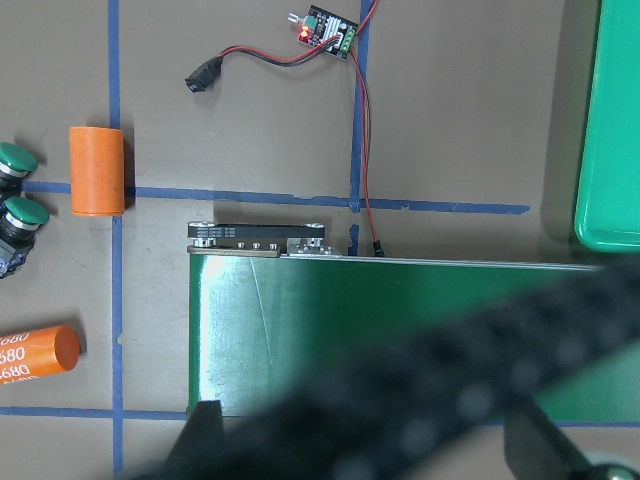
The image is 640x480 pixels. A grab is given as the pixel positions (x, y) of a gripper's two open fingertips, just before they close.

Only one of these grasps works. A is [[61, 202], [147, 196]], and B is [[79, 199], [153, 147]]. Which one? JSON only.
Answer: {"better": "A", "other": "slips"}

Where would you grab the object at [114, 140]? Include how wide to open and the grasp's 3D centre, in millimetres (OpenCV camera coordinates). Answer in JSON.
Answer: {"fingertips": [[66, 170], [140, 179]], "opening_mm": 70, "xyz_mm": [-214, -65, 453]}

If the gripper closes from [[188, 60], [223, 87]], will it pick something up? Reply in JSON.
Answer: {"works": true}

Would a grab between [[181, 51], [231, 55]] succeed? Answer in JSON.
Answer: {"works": false, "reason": "slips"}

